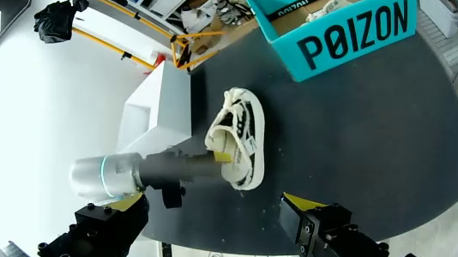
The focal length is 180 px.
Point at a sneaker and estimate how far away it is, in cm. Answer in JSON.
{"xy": [237, 129], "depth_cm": 38.3}
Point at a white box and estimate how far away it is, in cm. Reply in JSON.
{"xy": [163, 3], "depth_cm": 169.1}
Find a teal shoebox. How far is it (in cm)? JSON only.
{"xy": [291, 35], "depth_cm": 27.4}
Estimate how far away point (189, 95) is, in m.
0.687
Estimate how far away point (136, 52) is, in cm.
208.5
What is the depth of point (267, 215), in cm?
36.6
